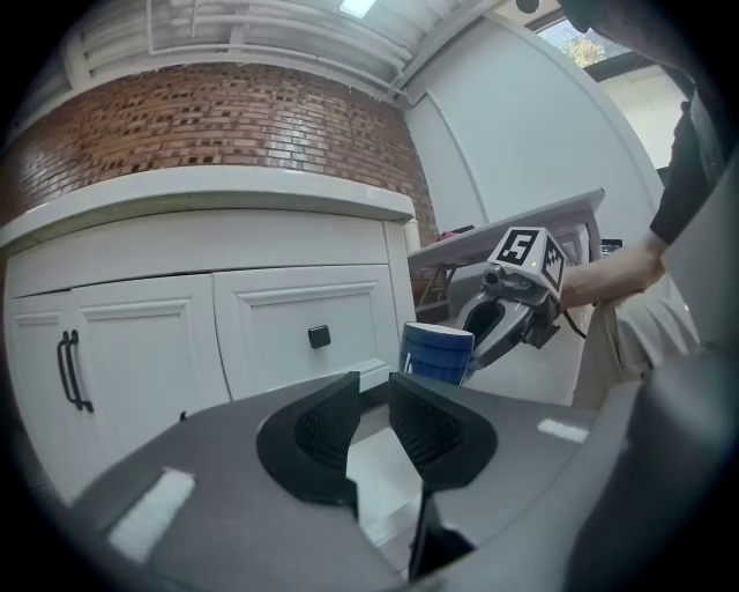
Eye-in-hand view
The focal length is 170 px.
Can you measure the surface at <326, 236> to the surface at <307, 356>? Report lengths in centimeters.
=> 19.5 centimeters
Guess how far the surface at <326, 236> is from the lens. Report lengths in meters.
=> 0.278 meters
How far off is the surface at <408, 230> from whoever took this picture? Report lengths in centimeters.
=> 70.7 centimeters
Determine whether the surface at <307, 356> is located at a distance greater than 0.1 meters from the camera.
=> Yes
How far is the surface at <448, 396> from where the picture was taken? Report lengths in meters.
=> 0.064 meters
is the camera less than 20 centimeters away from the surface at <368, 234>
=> No
